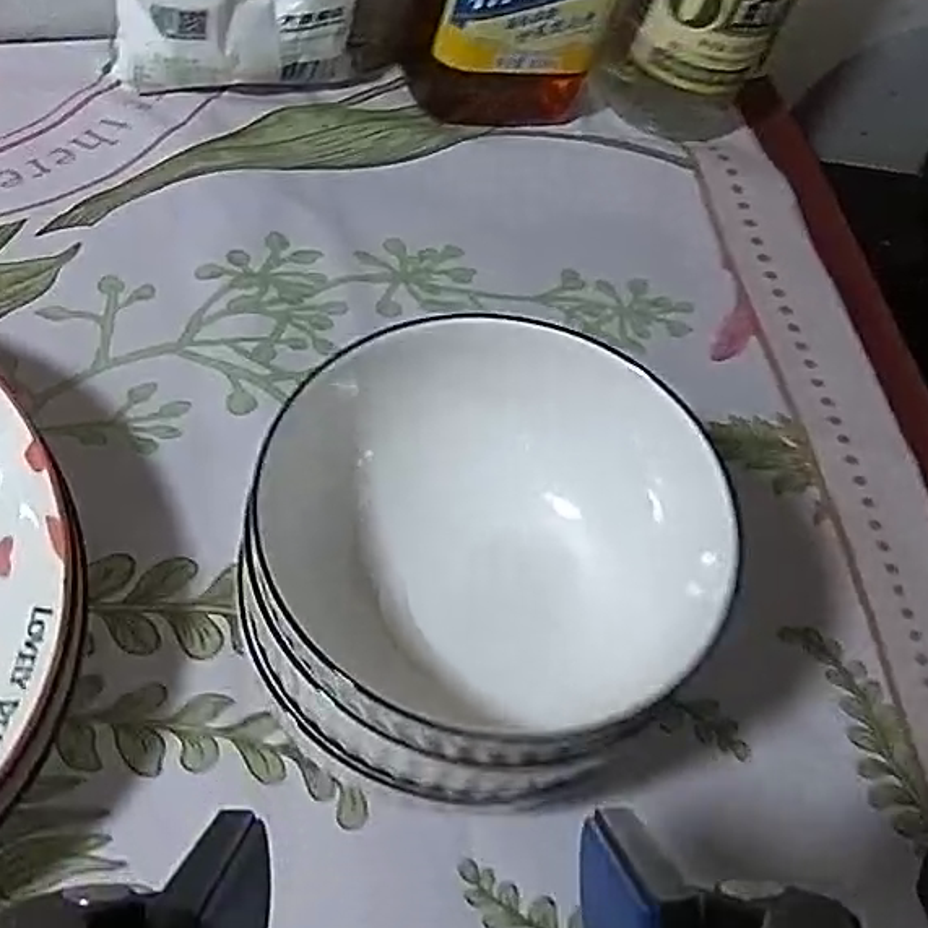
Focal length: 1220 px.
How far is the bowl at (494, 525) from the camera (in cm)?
29.9
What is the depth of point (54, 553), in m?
0.313
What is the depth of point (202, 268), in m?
0.426
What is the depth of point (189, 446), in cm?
39.3
